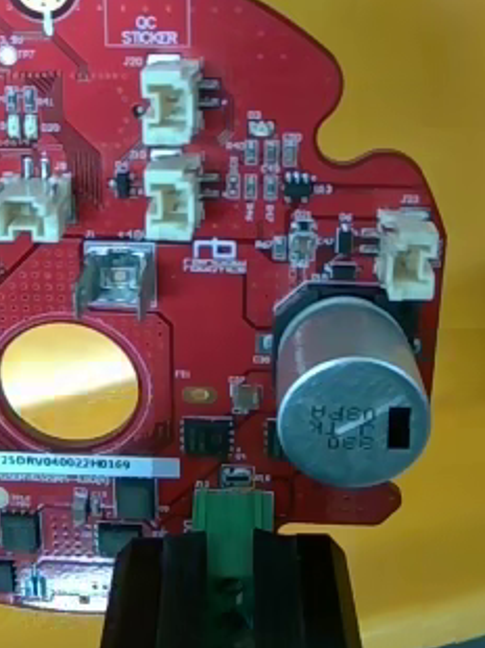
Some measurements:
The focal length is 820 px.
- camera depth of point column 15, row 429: 11.9 cm
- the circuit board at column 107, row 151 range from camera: 10.0 cm
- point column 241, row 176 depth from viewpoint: 10.2 cm
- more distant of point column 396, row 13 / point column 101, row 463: point column 396, row 13
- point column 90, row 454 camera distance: 12.0 cm
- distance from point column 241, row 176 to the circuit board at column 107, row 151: 1.7 cm
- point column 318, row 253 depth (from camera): 10.6 cm
